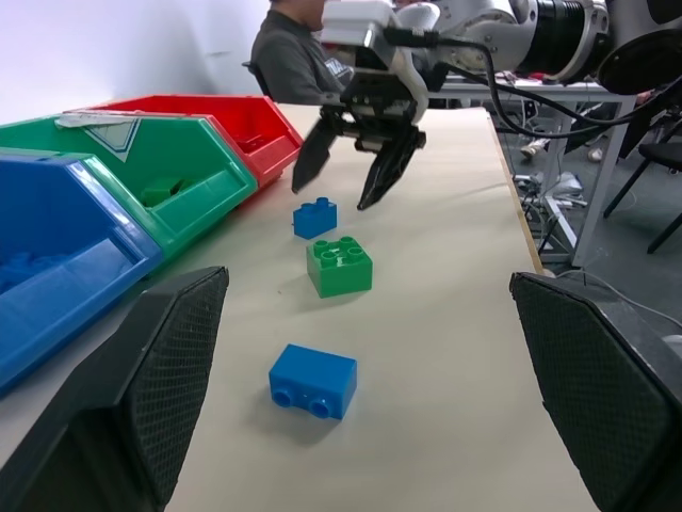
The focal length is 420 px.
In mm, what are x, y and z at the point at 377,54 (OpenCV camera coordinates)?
(25, -127, 262)

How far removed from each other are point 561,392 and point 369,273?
0.553ft

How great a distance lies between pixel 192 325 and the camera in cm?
7.8

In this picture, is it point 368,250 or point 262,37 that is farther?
point 262,37

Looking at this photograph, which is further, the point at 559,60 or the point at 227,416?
the point at 559,60

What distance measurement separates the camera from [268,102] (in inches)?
16.45

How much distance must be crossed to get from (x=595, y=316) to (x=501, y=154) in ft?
1.521

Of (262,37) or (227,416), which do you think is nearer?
(227,416)

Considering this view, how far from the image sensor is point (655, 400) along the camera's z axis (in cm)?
5.7

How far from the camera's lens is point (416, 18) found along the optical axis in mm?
270

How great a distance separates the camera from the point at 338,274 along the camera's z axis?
240 mm

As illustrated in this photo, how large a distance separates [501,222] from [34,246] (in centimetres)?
31.5

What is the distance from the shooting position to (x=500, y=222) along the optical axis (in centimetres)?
32.5

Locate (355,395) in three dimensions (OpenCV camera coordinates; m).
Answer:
(0.007, 0.058, 0.178)

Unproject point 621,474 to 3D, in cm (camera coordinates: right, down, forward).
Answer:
(4.3, 3.3, 6.3)

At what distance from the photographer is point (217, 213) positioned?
28.4 centimetres

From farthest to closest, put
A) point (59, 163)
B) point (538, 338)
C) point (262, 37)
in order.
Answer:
1. point (262, 37)
2. point (59, 163)
3. point (538, 338)

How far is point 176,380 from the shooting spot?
7.0cm

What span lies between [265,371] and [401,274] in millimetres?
111

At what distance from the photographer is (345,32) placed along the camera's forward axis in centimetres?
25.8

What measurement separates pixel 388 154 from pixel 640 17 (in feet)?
0.622

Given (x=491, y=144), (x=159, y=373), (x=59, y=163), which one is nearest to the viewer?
(x=159, y=373)
